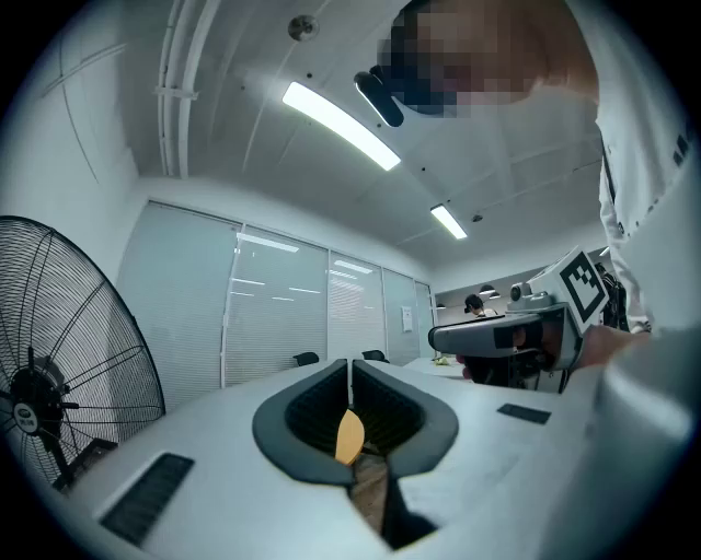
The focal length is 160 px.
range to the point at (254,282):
152 cm.
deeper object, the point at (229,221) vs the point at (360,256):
The point at (360,256).
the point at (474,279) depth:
343 cm.
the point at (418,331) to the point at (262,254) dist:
314 cm.
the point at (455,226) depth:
239 cm.
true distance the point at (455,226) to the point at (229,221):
315 cm.
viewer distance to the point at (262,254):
163 cm.
